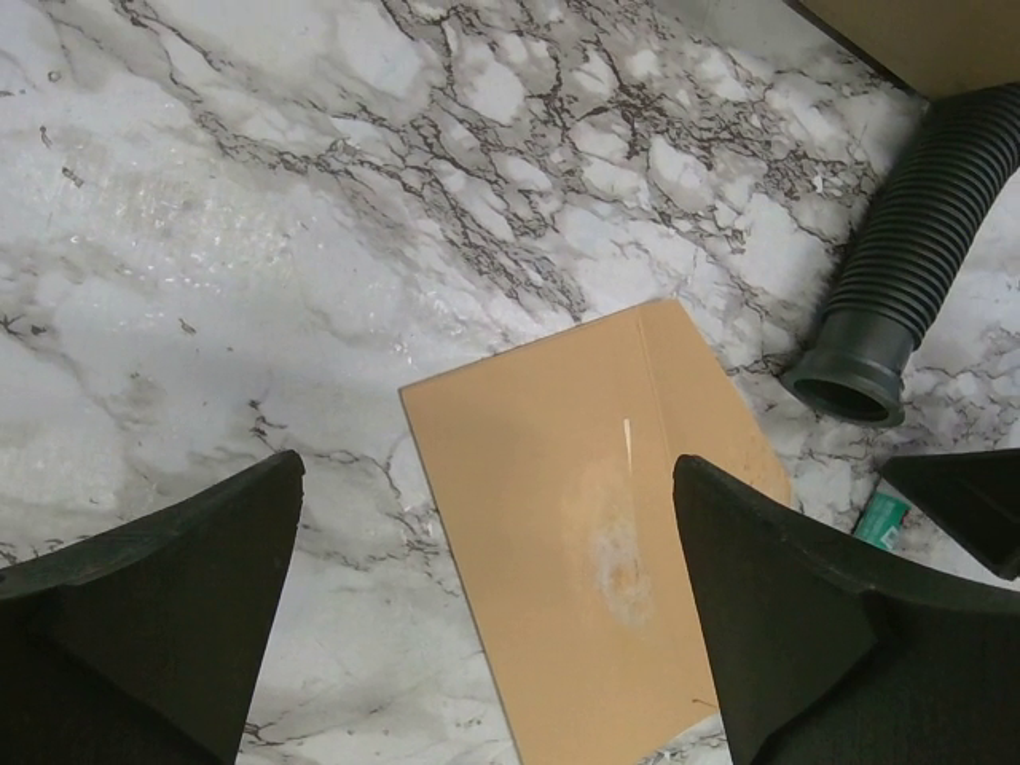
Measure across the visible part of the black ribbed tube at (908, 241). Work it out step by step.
Physical size ~ 4.7 cm
Edges: (865, 220), (959, 267)
Size in the image = sqrt((959 - 865)**2 + (267 - 220)**2) = 105 px
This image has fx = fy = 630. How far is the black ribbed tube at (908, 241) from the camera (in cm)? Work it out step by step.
Distance = focal length * physical size / size in the image = 630 * 4.7 / 105 = 28.2 cm
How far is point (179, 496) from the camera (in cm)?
21.3
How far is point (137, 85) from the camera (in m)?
0.192
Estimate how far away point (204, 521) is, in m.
0.101
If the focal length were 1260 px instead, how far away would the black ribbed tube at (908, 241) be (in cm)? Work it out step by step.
Distance = focal length * physical size / size in the image = 1260 * 4.7 / 105 = 56.4 cm
